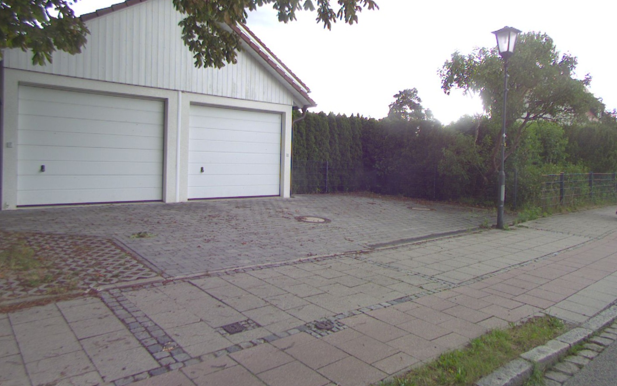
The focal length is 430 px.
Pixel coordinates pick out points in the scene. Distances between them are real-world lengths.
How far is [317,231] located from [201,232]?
2.04 m

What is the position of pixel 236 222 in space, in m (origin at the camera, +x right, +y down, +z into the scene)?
(-1.32, 0.52, 7.92)

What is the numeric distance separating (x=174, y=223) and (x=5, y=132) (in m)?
3.50

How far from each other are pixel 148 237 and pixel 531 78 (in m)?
9.50

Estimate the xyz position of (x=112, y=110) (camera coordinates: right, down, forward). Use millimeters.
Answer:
(-4163, -1682, 9035)

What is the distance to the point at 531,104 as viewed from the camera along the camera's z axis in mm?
10425

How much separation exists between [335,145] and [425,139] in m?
3.06

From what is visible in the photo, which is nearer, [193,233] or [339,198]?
[193,233]

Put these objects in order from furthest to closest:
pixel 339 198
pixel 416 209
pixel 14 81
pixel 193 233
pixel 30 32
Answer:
pixel 339 198
pixel 416 209
pixel 14 81
pixel 193 233
pixel 30 32

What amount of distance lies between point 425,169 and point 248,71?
692 cm

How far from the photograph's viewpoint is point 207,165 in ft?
34.7

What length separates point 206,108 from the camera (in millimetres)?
10418

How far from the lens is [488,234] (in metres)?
8.53

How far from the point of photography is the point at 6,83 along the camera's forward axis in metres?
7.63

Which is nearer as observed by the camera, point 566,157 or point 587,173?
point 587,173

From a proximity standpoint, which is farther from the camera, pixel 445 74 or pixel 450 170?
pixel 445 74

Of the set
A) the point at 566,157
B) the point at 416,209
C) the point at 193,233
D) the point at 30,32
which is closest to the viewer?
the point at 30,32

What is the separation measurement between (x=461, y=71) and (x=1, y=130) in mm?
11723

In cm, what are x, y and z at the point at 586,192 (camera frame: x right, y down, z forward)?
(856, -2, 1349)

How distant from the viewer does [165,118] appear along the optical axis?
972cm

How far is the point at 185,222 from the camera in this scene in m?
7.61

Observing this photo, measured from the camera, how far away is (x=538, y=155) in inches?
579

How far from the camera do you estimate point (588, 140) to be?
54.4ft
